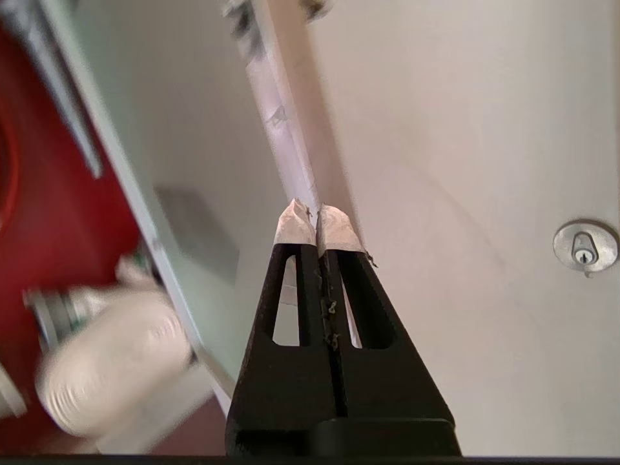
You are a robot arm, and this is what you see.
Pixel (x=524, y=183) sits 365 millimetres from the camera.
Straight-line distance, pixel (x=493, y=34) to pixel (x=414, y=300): 271 millimetres.
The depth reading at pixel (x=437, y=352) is 490 millimetres.
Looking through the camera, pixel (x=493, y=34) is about 327 millimetres away.
